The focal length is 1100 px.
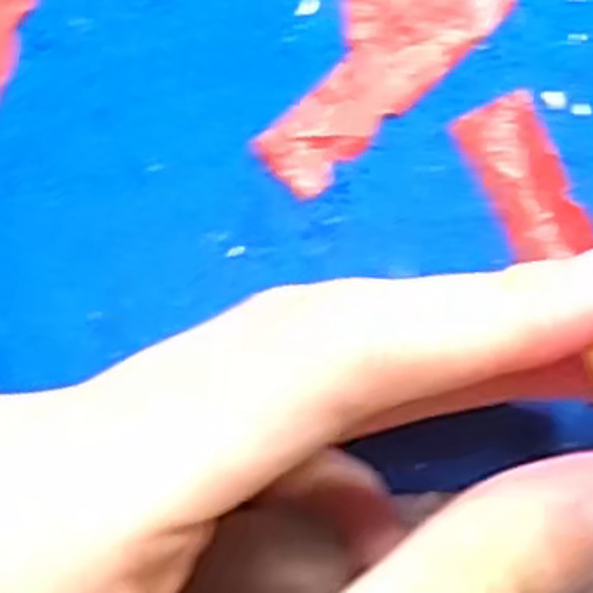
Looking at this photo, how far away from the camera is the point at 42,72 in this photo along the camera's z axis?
0.22 metres

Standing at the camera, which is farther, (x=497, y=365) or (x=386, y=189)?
(x=386, y=189)

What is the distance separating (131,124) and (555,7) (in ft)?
0.29

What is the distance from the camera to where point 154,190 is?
0.706 feet

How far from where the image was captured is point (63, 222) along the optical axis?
0.21 m

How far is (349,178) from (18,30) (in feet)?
0.24

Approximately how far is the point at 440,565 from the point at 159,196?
9.8 centimetres

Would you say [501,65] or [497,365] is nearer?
[497,365]

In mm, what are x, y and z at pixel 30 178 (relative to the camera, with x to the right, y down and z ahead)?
(-52, -23, 217)

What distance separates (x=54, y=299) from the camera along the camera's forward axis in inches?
8.31

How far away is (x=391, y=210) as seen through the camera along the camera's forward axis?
0.21 metres

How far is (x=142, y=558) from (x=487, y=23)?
0.13 metres

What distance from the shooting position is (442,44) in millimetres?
218

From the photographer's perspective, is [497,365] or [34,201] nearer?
[497,365]

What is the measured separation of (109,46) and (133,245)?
0.04 m

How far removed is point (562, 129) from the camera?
21.2 centimetres

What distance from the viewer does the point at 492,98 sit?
215mm

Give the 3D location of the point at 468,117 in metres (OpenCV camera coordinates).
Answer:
(0.034, -0.035, 0.214)

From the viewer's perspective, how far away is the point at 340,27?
0.720ft

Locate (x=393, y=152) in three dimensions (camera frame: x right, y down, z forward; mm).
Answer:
(19, -28, 213)
